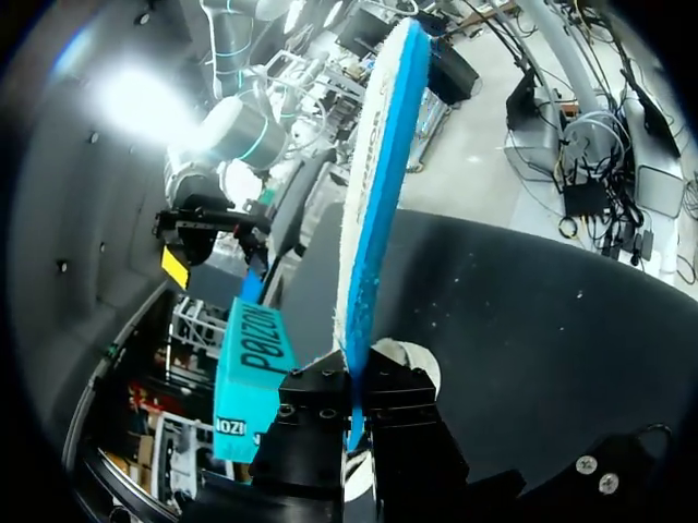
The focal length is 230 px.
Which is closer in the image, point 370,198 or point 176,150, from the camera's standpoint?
point 370,198

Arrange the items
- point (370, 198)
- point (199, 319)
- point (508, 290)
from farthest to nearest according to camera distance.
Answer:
point (199, 319), point (508, 290), point (370, 198)

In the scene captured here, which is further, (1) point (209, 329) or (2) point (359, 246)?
(1) point (209, 329)

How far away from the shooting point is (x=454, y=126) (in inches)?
57.69

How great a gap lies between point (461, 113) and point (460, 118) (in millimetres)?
58

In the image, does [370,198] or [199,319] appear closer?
[370,198]

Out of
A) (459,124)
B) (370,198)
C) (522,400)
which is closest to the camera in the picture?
(370,198)

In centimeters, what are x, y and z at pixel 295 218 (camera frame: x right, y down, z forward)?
(-34.1, -27.8, 122.6)

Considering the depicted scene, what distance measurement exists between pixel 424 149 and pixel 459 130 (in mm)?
342

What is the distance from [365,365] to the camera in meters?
0.091

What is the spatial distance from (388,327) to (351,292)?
21.9cm

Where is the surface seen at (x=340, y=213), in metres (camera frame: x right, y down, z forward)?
(-0.040, -0.142, 0.577)

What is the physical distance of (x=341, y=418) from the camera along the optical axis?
6.5 cm

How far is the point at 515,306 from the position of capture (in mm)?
157

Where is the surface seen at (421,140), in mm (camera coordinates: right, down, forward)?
(538, -1068, 1646)

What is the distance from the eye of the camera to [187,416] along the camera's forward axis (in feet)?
4.776

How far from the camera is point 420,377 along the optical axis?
8.2 cm

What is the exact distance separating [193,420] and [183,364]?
2.091 metres

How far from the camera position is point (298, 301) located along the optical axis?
1.982 ft

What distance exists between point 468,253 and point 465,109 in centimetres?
191.5

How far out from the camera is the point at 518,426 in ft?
0.359

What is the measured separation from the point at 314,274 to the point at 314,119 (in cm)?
331.3

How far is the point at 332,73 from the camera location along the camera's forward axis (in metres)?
1.382
